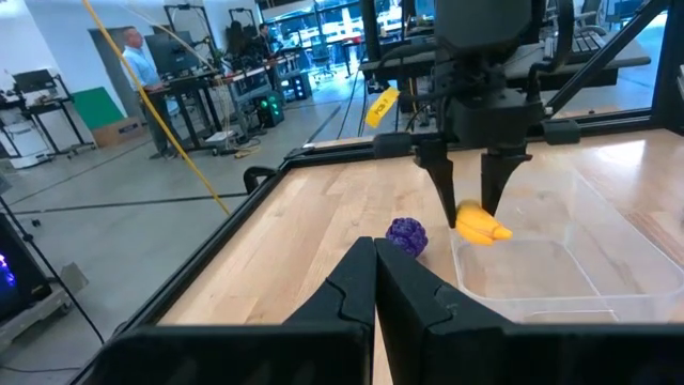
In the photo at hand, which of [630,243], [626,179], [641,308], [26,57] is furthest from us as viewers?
[26,57]

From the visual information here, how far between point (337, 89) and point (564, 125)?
16.827 feet

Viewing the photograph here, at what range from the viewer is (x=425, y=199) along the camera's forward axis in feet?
1.74

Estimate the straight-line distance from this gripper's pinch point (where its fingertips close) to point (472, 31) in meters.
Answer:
0.19

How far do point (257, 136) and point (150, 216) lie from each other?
182.3 cm

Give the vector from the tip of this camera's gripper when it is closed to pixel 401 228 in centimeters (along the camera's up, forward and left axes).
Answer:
(-1.8, 28.5, -5.4)

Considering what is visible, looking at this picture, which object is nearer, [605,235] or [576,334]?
[576,334]

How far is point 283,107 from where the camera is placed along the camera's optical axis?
5171mm

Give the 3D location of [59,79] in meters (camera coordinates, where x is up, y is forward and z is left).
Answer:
(1.587, 4.679, 3.902)

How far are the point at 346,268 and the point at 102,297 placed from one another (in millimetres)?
2285

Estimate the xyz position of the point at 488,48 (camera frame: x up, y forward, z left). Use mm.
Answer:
(99, 231, -97)

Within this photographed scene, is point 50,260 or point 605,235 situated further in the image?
point 50,260

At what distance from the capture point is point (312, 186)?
65.5 centimetres

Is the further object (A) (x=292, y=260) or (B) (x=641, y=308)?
(A) (x=292, y=260)

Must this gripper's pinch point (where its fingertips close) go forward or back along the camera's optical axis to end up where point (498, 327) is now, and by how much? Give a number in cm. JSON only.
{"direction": "back", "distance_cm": 7.1}

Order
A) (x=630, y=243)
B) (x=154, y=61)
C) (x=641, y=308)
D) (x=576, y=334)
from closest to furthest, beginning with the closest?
(x=576, y=334)
(x=641, y=308)
(x=630, y=243)
(x=154, y=61)

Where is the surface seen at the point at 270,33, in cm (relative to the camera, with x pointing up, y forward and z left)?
(221.3, 470.7, 101.0)

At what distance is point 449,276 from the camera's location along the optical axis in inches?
14.63

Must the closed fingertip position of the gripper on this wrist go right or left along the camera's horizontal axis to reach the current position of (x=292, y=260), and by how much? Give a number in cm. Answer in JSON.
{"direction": "left", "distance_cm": 7.9}

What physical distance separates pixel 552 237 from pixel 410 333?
1.291ft

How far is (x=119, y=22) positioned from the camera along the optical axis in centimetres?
448.3

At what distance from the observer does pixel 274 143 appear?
12.483 feet

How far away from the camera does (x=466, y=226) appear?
32.3 cm

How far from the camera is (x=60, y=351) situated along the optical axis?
1543 mm

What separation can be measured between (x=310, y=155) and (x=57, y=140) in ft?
19.04

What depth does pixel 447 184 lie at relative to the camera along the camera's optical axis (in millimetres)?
324

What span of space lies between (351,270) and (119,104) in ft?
20.96
